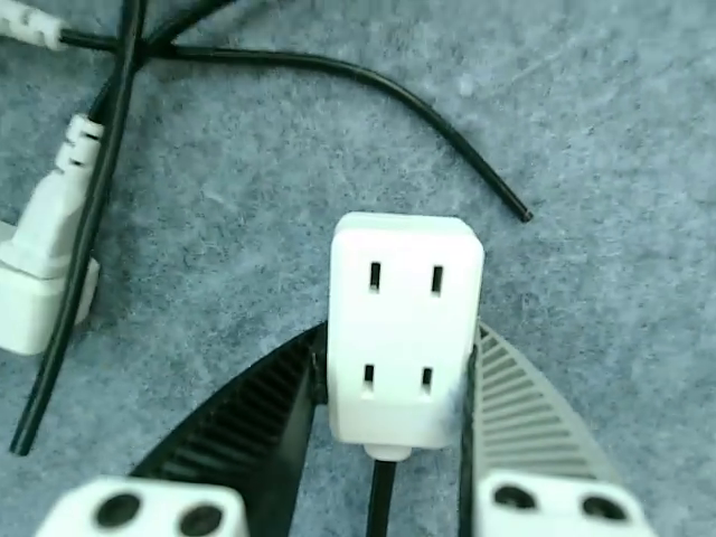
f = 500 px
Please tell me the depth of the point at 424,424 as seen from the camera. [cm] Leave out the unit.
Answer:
11.4
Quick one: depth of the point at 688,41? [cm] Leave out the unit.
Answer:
12.2
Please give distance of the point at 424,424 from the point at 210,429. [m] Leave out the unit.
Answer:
0.048
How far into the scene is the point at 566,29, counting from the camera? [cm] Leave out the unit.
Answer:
12.2
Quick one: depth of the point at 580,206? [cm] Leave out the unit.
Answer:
13.5
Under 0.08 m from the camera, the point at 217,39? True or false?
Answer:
False
